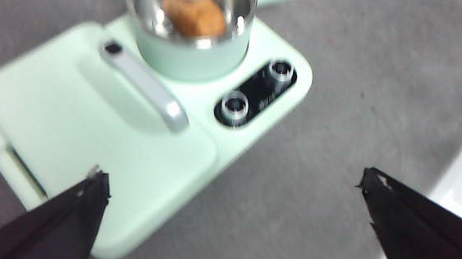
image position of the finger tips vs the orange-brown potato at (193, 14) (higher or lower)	lower
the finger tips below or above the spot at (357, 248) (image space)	above
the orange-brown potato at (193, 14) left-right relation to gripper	left
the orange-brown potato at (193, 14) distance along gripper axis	33.8 centimeters
